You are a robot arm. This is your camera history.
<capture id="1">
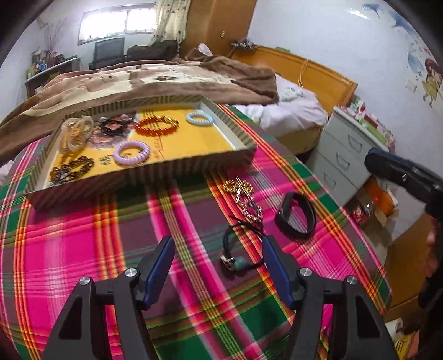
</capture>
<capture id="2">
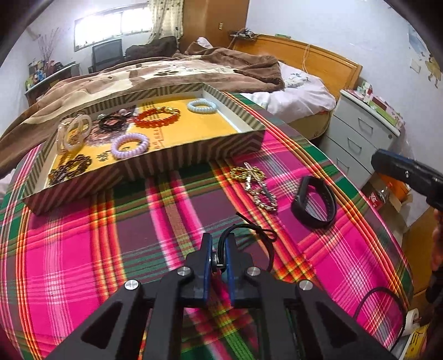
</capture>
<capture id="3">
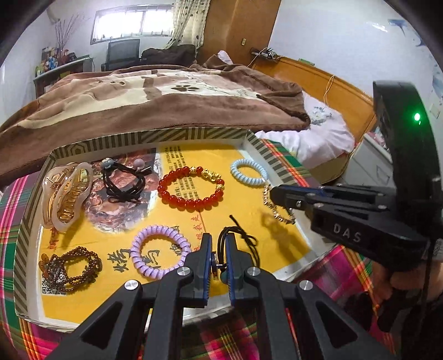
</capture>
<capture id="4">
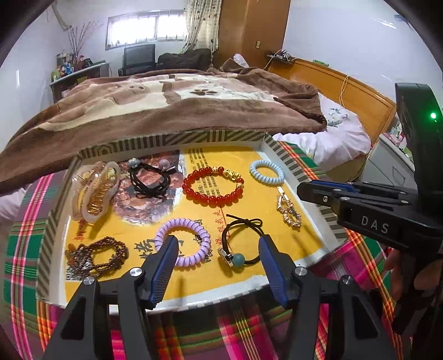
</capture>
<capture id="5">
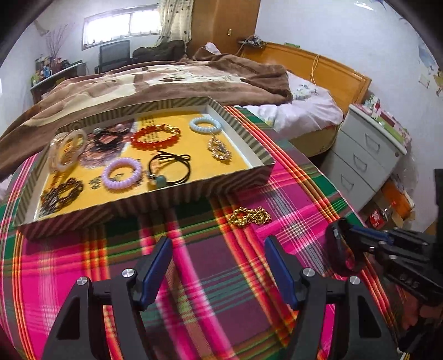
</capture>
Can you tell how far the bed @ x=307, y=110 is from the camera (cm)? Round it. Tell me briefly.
Around 65 centimetres.
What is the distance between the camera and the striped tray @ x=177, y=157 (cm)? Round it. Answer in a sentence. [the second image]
It's roughly 17 centimetres from the lens.
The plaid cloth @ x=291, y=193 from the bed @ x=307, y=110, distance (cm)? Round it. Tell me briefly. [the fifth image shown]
Roughly 67 centimetres.
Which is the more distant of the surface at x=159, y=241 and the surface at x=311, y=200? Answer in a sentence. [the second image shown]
The surface at x=311, y=200 is more distant.
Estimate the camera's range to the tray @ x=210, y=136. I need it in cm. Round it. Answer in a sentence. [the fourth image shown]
Its depth is about 27 centimetres.
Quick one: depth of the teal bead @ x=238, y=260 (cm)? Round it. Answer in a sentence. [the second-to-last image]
It's 15 centimetres away.
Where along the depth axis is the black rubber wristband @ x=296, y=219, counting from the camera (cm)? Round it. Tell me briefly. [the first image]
Roughly 20 centimetres from the viewpoint.
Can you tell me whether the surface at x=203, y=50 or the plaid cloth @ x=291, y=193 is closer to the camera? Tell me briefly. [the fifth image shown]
Should be the plaid cloth @ x=291, y=193.
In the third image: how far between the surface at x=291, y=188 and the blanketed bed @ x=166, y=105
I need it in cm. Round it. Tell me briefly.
Roughly 51 centimetres in a straight line.
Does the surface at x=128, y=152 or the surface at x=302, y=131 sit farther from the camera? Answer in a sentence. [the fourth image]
The surface at x=302, y=131 is further away.
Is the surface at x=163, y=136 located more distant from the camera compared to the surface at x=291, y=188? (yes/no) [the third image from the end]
Yes.
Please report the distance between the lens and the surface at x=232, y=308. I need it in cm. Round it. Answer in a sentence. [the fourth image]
That's 13 centimetres.
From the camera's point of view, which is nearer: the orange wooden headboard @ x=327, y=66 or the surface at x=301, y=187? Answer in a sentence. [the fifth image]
I'd say the surface at x=301, y=187.
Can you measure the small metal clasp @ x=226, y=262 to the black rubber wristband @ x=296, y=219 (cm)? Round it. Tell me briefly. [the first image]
About 12 centimetres, straight-line.
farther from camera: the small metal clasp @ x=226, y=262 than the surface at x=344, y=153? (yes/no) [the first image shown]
No.
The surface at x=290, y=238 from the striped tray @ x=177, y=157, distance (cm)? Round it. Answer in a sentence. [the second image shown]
My estimate is 14 centimetres.
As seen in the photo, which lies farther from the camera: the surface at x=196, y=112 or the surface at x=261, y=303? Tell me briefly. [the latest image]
the surface at x=196, y=112
